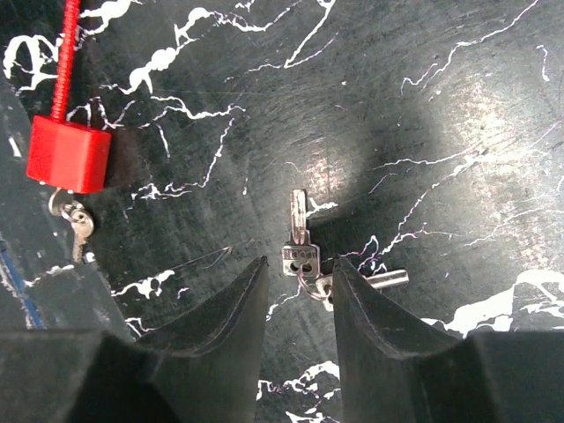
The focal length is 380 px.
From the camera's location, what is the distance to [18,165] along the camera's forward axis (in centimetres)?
22.8

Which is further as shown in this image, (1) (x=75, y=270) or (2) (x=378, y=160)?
(1) (x=75, y=270)

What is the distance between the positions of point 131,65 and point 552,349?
7.92 inches

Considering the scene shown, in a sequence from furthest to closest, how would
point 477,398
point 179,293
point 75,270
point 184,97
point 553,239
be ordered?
point 75,270
point 179,293
point 184,97
point 553,239
point 477,398

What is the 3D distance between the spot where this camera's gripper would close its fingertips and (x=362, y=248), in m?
0.04

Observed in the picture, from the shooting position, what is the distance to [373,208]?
0.16 meters

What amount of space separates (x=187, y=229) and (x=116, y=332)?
8.4cm

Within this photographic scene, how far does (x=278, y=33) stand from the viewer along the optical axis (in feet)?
0.53

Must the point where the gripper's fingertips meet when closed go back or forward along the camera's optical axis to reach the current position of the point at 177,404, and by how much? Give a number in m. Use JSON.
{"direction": "back", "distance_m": 0.099}

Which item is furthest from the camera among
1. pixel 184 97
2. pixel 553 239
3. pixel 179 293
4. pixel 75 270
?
pixel 75 270

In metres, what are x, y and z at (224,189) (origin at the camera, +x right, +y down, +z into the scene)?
(-0.027, -0.010, 0.185)

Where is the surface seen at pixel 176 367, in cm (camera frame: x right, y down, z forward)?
(-1.2, 1.8, 4.5)

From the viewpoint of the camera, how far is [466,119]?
145 millimetres

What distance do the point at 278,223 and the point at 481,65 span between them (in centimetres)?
10.5

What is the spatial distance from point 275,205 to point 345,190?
3.4cm

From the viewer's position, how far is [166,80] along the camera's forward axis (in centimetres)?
18.4

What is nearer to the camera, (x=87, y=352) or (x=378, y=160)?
(x=87, y=352)

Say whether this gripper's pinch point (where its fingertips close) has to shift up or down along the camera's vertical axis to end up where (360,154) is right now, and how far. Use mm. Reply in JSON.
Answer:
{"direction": "up", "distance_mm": 45}

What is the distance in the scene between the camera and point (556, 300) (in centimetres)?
14.6

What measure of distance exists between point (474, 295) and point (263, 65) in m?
0.13

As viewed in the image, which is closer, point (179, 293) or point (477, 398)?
point (477, 398)

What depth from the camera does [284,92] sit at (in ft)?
0.55

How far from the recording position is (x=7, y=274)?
0.801ft

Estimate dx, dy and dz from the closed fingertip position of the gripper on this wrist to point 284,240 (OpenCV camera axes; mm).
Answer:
(-5, -7, 31)

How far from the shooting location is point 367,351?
0.206ft

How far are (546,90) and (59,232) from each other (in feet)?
0.82

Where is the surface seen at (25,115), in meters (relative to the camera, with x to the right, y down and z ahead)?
(-0.143, -0.053, 0.221)
